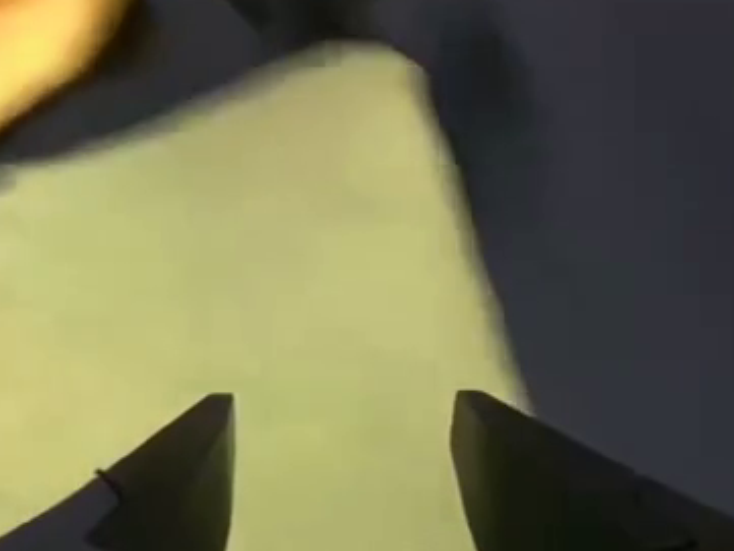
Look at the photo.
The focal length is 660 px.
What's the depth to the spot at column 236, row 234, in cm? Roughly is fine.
20 cm, roughly.
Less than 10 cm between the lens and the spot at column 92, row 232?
no
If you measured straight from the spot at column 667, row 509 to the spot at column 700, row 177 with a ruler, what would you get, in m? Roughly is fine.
roughly 0.13 m
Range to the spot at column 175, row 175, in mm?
I'd say 213 mm.
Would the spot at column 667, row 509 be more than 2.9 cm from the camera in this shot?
yes
